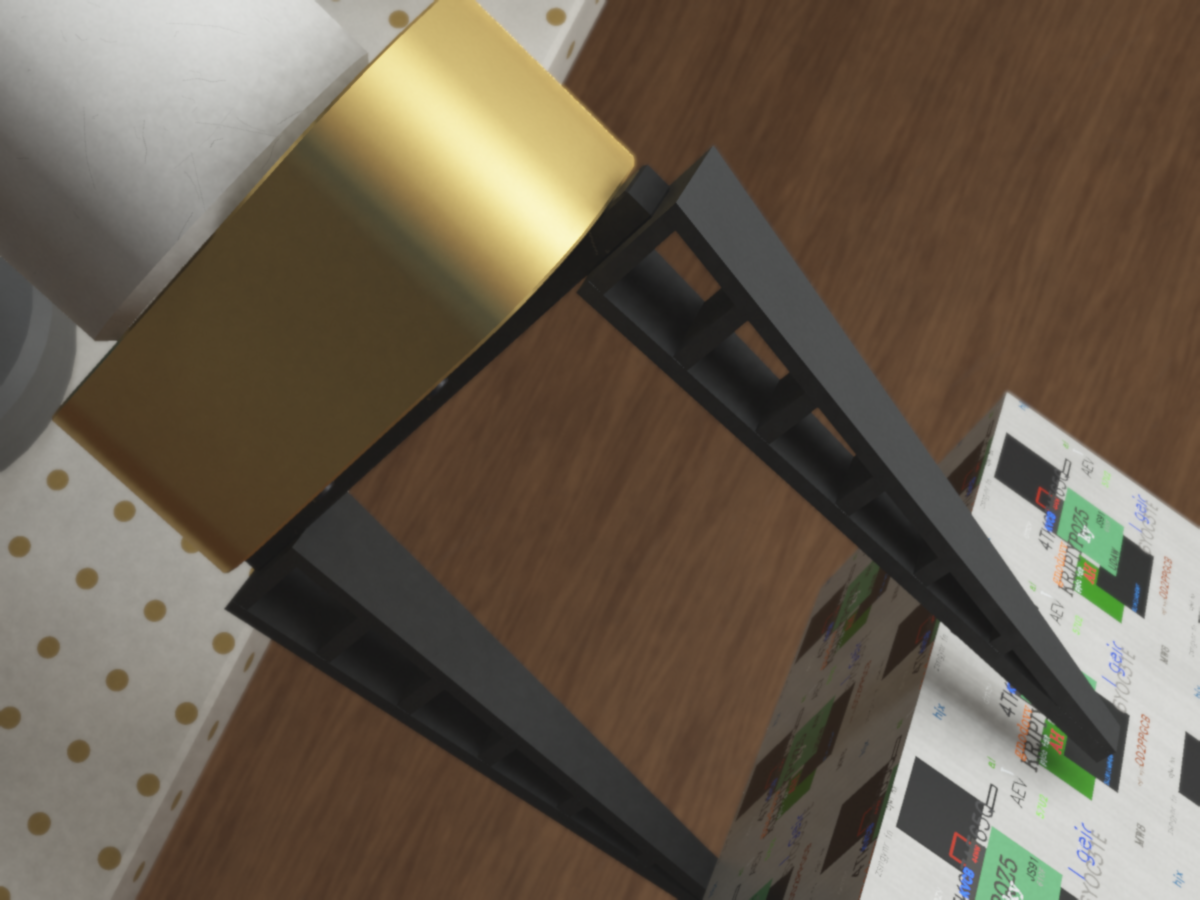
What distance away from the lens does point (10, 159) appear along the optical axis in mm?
306

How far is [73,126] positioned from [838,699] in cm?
18.4

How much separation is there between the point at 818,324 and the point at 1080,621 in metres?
0.10

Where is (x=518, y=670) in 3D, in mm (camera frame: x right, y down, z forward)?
(-16, 43, 387)

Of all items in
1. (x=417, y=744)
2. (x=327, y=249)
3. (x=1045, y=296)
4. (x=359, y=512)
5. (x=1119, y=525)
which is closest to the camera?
(x=327, y=249)

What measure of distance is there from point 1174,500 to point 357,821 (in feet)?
2.15

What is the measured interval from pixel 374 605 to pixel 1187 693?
6.27 inches

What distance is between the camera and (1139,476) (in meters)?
1.49

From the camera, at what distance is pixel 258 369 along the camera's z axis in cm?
32.1

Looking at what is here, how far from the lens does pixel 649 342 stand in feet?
1.04

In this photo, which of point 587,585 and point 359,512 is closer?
point 359,512

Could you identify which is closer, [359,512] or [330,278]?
[330,278]

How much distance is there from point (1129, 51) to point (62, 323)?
1255 mm

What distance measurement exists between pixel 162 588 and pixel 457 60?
254 millimetres

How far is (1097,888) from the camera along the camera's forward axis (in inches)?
13.09

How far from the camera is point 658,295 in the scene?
32.4 centimetres

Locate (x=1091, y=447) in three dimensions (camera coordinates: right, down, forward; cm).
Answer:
(37.6, -0.2, 149.9)

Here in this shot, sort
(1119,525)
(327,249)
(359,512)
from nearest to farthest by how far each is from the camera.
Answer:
(327,249), (359,512), (1119,525)

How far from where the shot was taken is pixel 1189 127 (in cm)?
157.9

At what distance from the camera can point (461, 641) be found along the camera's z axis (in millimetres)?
380

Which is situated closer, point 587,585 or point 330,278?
point 330,278

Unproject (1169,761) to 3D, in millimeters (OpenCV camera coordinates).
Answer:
(106, 58, 367)

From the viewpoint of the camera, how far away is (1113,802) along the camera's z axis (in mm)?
350
